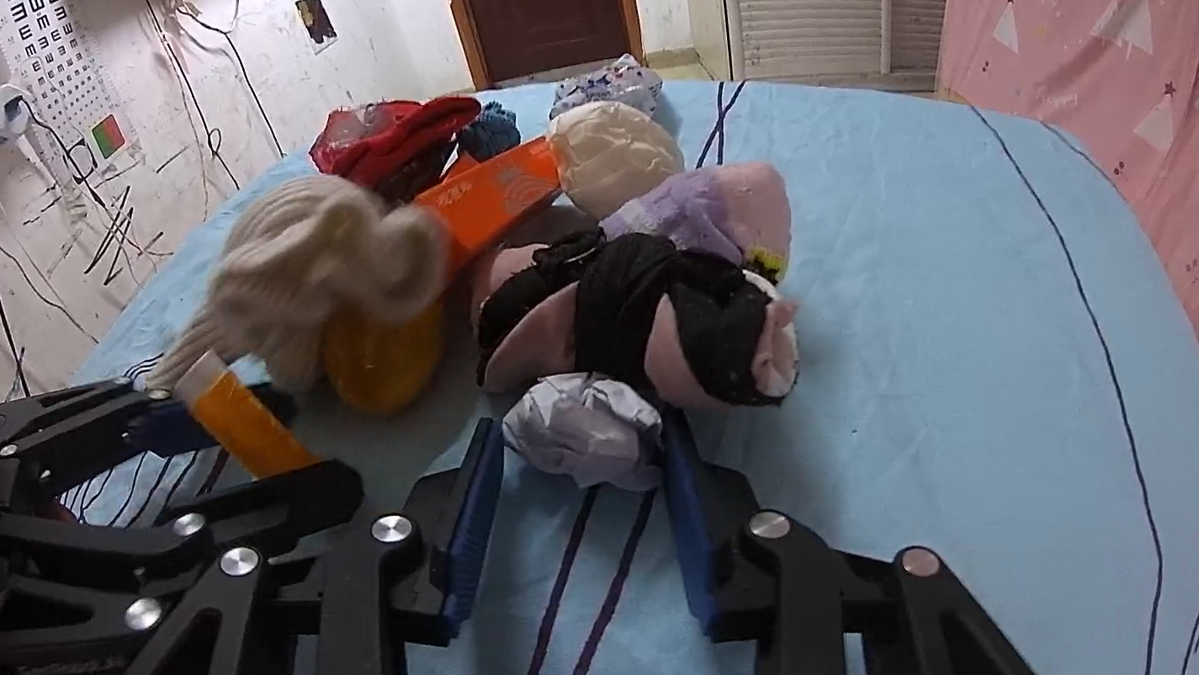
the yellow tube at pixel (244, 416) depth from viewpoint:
10 cm
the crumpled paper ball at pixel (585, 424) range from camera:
11 cm
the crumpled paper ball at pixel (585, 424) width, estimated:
3 cm
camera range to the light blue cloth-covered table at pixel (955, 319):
14 cm
